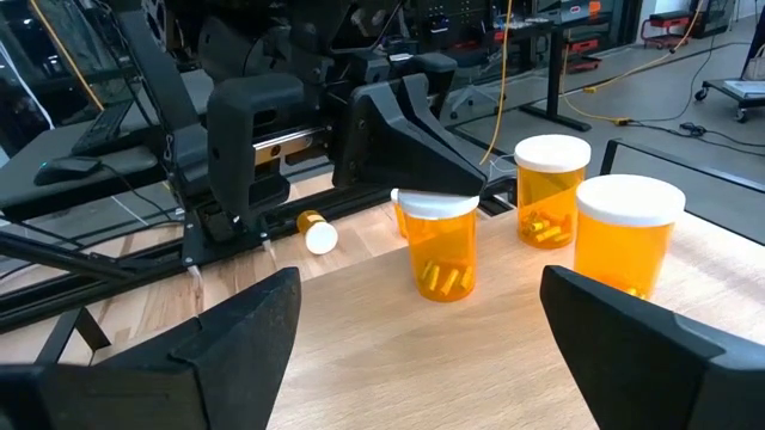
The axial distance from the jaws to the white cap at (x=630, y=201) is 8 cm.
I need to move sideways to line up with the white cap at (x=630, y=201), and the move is 10 cm right.
